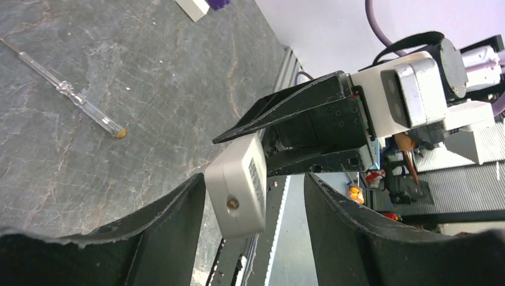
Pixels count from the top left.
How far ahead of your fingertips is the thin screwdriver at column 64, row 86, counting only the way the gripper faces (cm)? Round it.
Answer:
12
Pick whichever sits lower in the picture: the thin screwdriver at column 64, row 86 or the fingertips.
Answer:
the fingertips
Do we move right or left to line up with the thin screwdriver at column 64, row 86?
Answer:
left
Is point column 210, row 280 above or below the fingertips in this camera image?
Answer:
below
